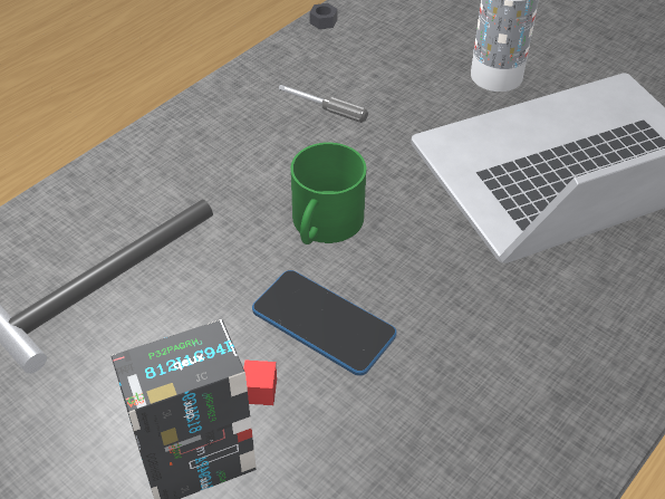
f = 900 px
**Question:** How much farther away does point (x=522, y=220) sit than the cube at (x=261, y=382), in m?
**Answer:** It's 0.180 m farther away.

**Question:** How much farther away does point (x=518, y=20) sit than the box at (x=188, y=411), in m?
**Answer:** It's 0.427 m farther away.

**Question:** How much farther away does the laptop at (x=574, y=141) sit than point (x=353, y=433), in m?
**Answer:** It's 0.280 m farther away.

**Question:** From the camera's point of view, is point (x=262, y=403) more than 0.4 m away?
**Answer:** Yes

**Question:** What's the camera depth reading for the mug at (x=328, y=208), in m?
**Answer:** I'd say 1.045 m.

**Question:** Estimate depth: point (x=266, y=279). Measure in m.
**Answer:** It's about 1.052 m away.

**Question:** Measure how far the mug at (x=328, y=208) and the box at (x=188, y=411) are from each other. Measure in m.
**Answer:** About 0.352 m, straight-line.

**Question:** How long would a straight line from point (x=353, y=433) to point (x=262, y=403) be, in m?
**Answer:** approx 0.099 m

